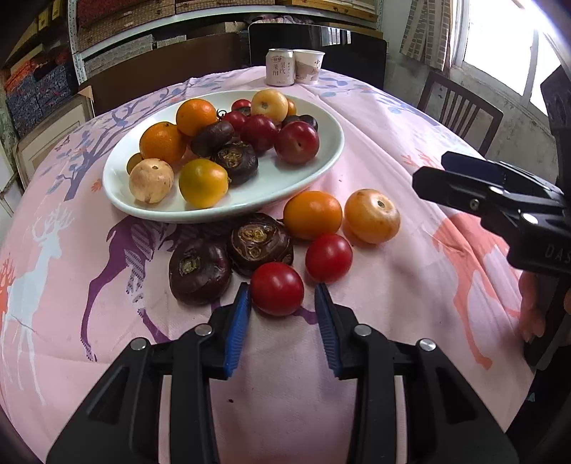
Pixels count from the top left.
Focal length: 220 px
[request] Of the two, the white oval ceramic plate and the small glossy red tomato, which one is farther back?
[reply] the white oval ceramic plate
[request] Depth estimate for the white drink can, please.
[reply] approx. 37.0 cm
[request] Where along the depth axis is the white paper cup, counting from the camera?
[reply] approx. 38.2 cm
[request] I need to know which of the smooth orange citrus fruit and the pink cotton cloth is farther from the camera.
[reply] the pink cotton cloth
